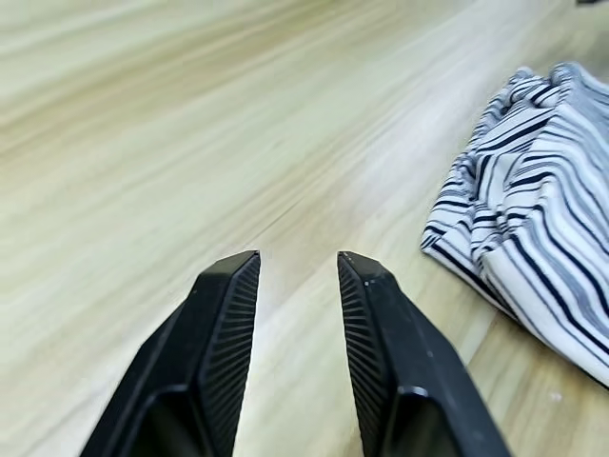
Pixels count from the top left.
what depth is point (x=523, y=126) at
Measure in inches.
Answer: Approximately 8.2 inches.
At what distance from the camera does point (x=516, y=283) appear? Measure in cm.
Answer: Approximately 14.5 centimetres.
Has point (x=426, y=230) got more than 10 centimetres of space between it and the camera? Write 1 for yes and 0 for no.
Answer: 1
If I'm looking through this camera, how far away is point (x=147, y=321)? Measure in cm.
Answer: Approximately 13.6 centimetres.
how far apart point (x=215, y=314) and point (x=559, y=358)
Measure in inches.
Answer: Approximately 6.7 inches.
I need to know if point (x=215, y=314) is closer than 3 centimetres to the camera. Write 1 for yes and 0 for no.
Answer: 0
